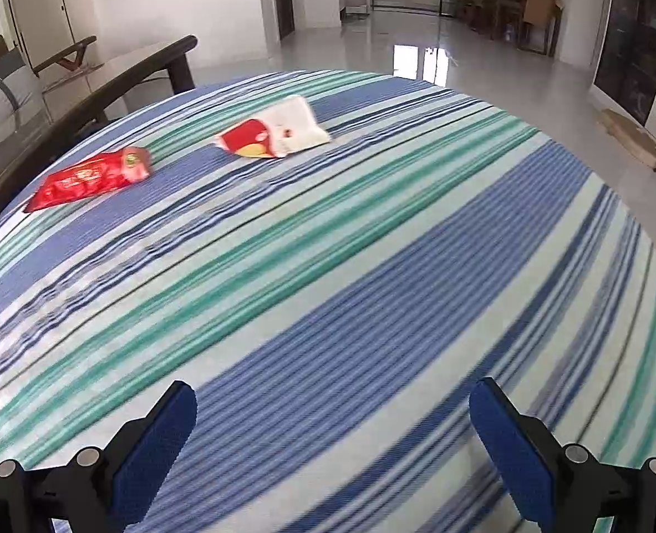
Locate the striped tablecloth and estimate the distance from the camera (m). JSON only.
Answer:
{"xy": [335, 309], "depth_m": 0.153}

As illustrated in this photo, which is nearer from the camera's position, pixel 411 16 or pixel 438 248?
pixel 438 248

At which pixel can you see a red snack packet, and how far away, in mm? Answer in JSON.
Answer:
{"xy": [89, 179], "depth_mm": 223}

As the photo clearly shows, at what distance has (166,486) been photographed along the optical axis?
3.98 inches

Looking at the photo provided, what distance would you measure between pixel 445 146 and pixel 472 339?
173mm

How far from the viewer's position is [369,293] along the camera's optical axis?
0.520 feet

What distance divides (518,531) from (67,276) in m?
0.28

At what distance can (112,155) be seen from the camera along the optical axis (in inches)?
8.97

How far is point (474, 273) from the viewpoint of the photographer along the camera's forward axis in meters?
0.16

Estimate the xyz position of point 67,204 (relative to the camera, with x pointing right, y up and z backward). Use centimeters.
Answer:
(-24.0, 6.3, -24.5)

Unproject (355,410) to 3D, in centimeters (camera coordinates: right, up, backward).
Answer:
(1.0, -5.5, -12.1)

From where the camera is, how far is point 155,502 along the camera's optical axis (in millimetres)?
96

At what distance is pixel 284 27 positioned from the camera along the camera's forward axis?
8.795ft

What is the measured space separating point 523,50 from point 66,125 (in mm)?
4003

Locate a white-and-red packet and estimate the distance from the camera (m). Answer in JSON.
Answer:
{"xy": [275, 130], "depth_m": 0.247}

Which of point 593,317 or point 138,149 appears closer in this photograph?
point 593,317

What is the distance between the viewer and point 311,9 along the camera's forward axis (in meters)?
2.80

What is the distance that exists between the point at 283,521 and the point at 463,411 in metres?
0.08

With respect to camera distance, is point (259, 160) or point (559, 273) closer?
point (559, 273)

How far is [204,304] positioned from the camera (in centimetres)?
16.0
